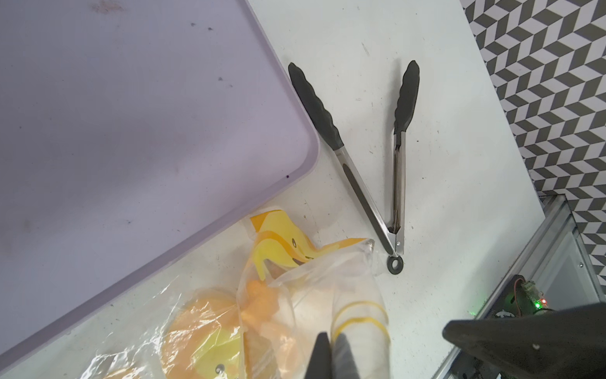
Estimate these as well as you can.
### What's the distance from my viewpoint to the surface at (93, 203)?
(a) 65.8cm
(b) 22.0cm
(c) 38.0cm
b

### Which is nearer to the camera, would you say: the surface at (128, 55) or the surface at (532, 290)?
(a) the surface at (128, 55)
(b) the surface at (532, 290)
a

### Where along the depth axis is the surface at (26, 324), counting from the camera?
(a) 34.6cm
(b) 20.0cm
b

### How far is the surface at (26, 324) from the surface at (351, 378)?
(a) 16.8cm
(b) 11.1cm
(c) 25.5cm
c

